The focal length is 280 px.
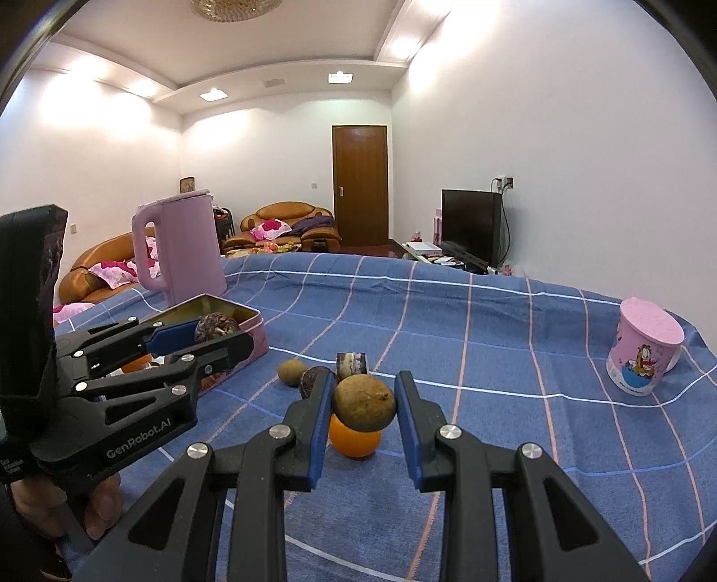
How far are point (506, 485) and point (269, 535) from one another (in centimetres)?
6.3

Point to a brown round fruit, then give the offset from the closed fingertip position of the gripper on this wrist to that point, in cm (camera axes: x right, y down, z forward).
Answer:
(364, 402), offset (0.0, 0.0, -2.6)

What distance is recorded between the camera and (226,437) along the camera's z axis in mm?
191

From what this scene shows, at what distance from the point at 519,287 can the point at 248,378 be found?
1.212 feet

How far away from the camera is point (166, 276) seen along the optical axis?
1.394 feet

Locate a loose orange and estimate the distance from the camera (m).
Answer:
[354, 441], 0.171 m

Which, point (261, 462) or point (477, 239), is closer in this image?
point (261, 462)

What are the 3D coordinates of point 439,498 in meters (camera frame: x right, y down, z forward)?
(0.051, 0.124, 0.143)

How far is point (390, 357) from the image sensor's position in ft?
0.990

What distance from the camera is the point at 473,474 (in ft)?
0.182

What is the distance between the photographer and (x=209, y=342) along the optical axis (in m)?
0.137

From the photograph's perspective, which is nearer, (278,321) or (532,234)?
(278,321)

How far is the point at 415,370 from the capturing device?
11.02 inches

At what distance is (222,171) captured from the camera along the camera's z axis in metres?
3.668

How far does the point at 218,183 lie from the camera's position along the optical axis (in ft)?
12.254

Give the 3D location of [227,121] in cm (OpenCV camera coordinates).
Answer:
(-221.6, -307.2, 335.7)

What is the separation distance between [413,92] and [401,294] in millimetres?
3497

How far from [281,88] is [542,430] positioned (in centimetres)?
482.8
